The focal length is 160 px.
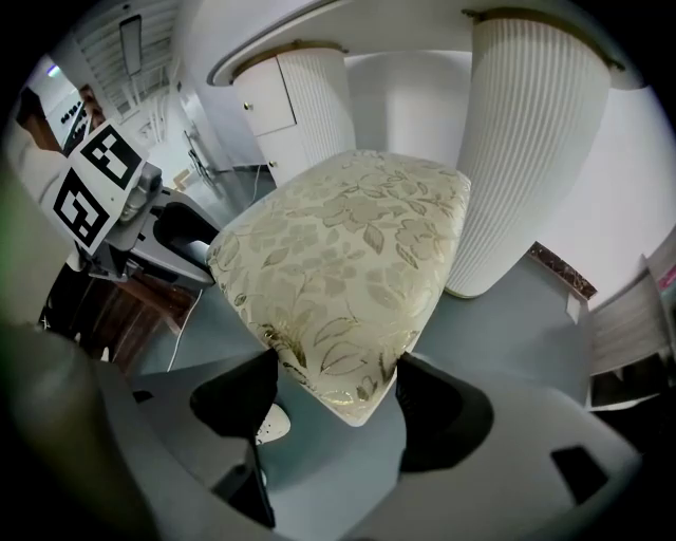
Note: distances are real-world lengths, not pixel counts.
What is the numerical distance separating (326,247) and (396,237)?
0.153 feet

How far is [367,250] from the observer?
3.90 inches

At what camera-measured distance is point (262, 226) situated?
0.405 ft

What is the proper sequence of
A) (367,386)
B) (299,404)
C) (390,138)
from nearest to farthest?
1. (367,386)
2. (299,404)
3. (390,138)

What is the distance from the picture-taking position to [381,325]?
2.98 inches

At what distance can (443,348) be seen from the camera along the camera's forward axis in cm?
39.3

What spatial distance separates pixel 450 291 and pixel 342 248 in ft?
1.73

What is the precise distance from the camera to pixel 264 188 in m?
1.23

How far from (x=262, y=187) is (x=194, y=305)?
3.678 ft

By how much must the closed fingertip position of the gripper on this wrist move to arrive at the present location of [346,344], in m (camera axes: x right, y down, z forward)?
(0.012, -0.018, -0.033)

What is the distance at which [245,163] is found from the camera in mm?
1604

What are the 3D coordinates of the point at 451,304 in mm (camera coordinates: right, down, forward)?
(374, 104, 452)

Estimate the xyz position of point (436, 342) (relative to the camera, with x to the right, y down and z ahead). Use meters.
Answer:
(0.295, 0.207, 0.406)

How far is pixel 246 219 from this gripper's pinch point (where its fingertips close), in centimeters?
13.2

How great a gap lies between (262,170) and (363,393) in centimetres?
204.8

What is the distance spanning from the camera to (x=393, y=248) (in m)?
0.10

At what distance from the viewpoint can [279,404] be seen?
1.225 ft

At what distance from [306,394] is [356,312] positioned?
448 mm

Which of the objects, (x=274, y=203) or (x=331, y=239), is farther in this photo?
(x=274, y=203)

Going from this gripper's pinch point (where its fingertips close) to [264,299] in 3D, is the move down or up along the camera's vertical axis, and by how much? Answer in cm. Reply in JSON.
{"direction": "up", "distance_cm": 3.6}

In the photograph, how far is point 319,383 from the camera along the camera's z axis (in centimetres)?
7.1

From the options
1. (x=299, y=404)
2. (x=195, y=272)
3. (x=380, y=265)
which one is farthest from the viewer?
(x=299, y=404)

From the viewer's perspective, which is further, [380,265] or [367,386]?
[380,265]

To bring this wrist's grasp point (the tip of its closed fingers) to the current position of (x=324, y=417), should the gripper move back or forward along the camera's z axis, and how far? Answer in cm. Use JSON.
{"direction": "forward", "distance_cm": 23.0}

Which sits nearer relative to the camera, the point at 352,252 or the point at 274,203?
the point at 352,252

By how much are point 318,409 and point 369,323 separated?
44.6 cm

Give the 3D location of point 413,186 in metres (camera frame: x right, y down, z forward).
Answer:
(0.065, -0.074, 0.119)
